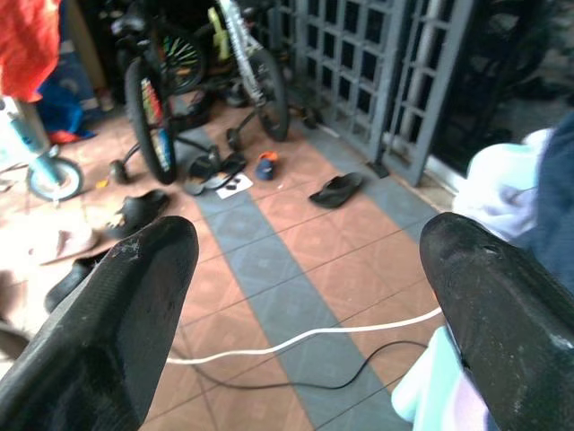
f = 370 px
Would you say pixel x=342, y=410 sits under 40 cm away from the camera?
No.
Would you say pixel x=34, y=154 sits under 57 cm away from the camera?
No.
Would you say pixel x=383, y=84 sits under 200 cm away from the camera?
Yes.
